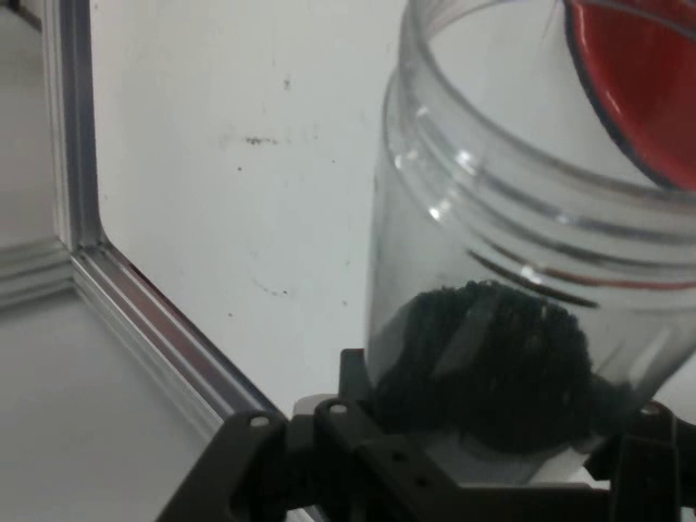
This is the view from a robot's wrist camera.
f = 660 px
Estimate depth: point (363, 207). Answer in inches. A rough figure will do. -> 16 in
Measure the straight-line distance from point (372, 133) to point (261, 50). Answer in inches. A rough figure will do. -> 5 in
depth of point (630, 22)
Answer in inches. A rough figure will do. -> 9 in
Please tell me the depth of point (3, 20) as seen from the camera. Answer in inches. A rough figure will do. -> 88 in
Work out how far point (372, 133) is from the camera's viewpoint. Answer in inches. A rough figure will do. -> 15 in
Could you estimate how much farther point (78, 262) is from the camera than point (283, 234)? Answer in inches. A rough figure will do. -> 19 in
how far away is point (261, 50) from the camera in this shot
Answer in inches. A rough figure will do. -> 18 in
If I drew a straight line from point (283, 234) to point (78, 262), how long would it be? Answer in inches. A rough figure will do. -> 24 in
